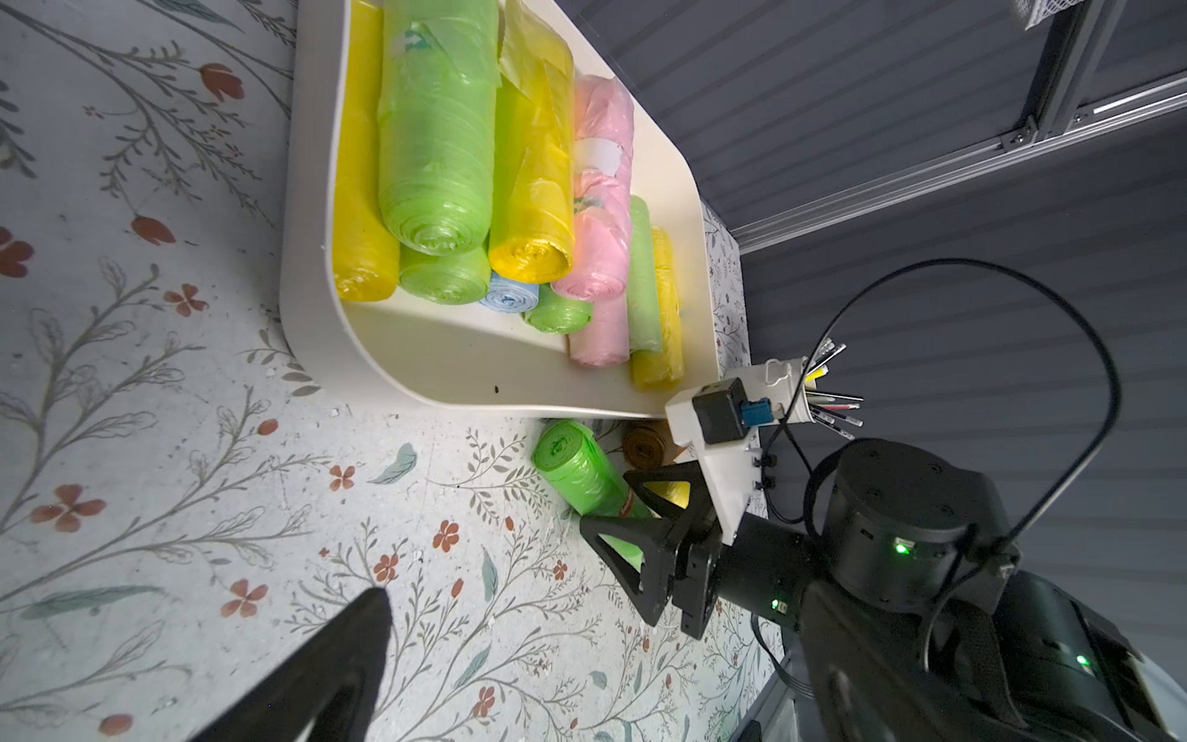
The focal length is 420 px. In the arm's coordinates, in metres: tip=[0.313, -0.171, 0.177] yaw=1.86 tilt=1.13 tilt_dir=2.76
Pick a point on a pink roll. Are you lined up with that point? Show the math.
Pink roll: at (599, 344)
Spot straight below the gripper: (308, 564)
Offset right in the image ≈ 0.163 m
Offset up in the image ≈ 0.140 m
Image right, in the arm's axes = (cos(yaw), sin(yaw)) = (cos(1.86), sin(1.86)) = (-0.285, 0.958)
Image up, in the arm's axes = (-sin(yaw), cos(yaw)) = (-0.958, -0.285)
Move = offset right × image right + offset up × image up = 0.163 × (-0.285, 0.958) + 0.140 × (-0.958, -0.285) = (-0.181, 0.116) m
Goal = tip + move = (0.313, -0.171) + (-0.181, 0.116) = (0.132, -0.055) m
Distance to move = √((-0.181)² + 0.116²) = 0.215 m
Lined up (within 0.02 m)? 0.215 ≥ 0.02, so no
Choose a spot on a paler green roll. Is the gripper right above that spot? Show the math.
Paler green roll: at (558, 315)
Spot straight below the gripper: (308, 564)
Offset right in the image ≈ 0.114 m
Offset up in the image ≈ 0.145 m
Image right, in the arm's axes = (cos(yaw), sin(yaw)) = (cos(1.86), sin(1.86)) = (-0.285, 0.958)
Image up, in the arm's axes = (-sin(yaw), cos(yaw)) = (-0.958, -0.285)
Move = offset right × image right + offset up × image up = 0.114 × (-0.285, 0.958) + 0.145 × (-0.958, -0.285) = (-0.171, 0.068) m
Goal = tip + move = (0.313, -0.171) + (-0.171, 0.068) = (0.142, -0.103) m
Distance to move = √((-0.171)² + 0.068²) = 0.184 m
Lined up (within 0.02 m)? 0.184 ≥ 0.02, so no
